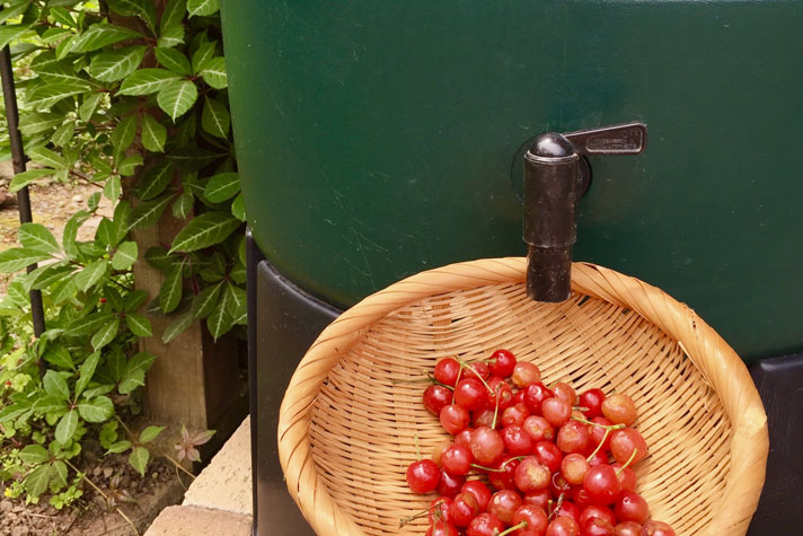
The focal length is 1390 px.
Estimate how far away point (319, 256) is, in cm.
94.9
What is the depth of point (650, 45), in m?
0.812
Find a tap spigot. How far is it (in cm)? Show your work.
Pixel: (562, 199)
Edge pixels: (528, 293), (591, 129)
Size in the image = sqrt((591 - 528)^2 + (293 - 129)^2) = 176 px
Real size: about 10.4 cm
Distance from the camera = focal length * real size / size in the image = 1390 * 10.4 / 176 = 82.1 cm
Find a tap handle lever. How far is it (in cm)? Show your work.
Pixel: (610, 139)
Edge pixels: (565, 138), (646, 137)
Size in the image = sqrt((646 - 565)^2 + (138 - 137)^2) = 81 px
Real size: about 4.8 cm
Distance from the camera = focal length * real size / size in the image = 1390 * 4.8 / 81 = 82.4 cm
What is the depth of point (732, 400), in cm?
81.7
